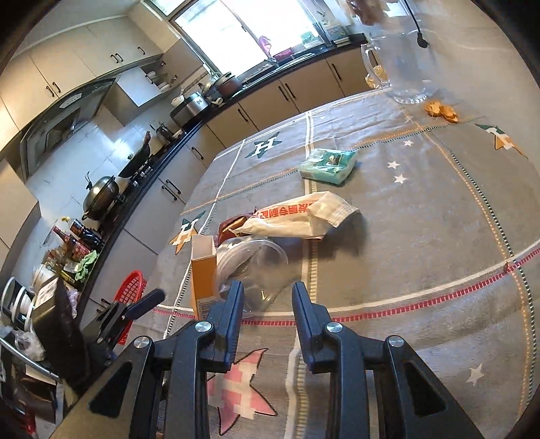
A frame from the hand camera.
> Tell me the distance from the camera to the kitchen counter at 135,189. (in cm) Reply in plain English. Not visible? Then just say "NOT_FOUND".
I'd estimate 106.2 centimetres.
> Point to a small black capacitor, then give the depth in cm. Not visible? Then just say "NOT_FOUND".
NOT_FOUND
